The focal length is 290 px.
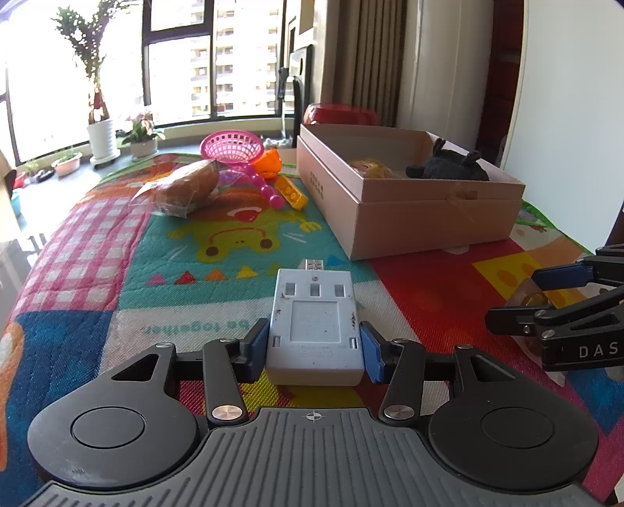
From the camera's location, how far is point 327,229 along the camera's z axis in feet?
0.87

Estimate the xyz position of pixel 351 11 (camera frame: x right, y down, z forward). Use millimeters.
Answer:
(142, -940, 819)

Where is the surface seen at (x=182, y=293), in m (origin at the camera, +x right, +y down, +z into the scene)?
(-0.090, 0.025, 0.185)

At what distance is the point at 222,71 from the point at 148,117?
820 mm

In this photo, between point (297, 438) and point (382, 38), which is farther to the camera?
point (382, 38)

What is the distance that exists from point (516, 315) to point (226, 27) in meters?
3.02

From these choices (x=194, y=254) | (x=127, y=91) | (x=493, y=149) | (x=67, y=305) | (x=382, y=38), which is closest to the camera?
(x=67, y=305)

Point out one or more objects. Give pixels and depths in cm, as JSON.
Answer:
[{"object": "wrapped bread roll", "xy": [187, 187], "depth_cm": 24.7}, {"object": "pink basket", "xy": [231, 146], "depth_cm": 34.3}, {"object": "open cardboard box", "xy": [413, 210], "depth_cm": 21.3}, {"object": "orange toy", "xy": [270, 164], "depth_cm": 33.2}, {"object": "white power adapter", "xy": [315, 323], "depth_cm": 14.2}, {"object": "yellow brick", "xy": [290, 191], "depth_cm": 30.5}]

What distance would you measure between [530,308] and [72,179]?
291.5 centimetres

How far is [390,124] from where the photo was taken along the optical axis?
111.6 cm

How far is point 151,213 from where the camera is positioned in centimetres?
27.1

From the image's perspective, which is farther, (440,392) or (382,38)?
(382,38)

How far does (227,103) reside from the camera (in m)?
2.50

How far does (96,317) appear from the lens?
15.3 cm

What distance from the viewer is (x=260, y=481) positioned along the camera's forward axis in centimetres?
4.1

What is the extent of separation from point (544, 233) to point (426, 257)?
209 millimetres

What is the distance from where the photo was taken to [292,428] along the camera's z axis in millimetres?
58

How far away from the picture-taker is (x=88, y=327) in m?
0.14
